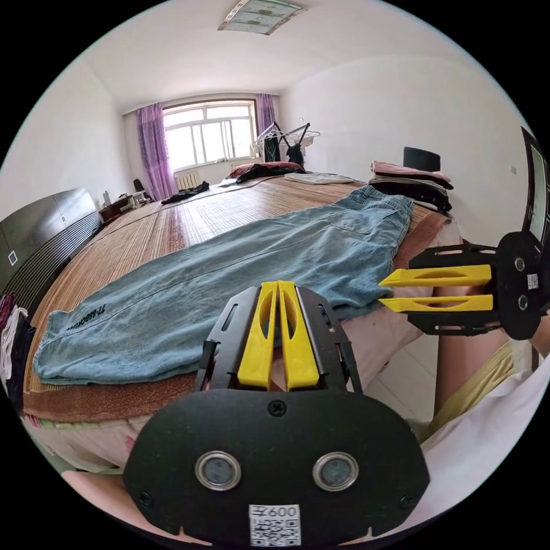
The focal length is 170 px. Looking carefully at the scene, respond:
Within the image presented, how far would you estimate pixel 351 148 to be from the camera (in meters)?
2.493

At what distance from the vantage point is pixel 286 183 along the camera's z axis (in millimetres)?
1230

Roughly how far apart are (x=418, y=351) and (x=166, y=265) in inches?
61.48

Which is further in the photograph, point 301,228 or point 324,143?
point 324,143

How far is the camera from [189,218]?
82.1 centimetres

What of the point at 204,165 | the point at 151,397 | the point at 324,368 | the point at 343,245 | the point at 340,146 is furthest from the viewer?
the point at 204,165

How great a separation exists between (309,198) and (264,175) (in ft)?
3.287

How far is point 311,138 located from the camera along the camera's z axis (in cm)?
280.3

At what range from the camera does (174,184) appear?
362.7 cm

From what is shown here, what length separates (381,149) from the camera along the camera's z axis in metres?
2.008

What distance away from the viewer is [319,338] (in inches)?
3.07

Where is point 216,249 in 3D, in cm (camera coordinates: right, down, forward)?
(-15.7, -7.0, 43.4)

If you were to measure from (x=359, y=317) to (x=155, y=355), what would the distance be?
0.360 meters

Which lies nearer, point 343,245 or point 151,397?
point 151,397

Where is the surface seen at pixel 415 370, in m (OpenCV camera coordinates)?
(0.976, 0.648, 0.793)

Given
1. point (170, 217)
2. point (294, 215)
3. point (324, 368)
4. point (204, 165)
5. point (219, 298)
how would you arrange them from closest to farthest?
point (324, 368)
point (219, 298)
point (294, 215)
point (170, 217)
point (204, 165)

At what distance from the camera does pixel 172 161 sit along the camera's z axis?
11.071 feet

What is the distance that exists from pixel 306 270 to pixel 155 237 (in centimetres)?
72.6

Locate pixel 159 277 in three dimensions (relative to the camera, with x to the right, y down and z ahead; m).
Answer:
(-0.274, 0.004, 0.347)

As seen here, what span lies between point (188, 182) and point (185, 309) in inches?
196.45

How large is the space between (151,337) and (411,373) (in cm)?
139.7

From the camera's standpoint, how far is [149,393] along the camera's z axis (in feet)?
0.564

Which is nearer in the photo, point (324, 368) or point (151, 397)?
point (324, 368)
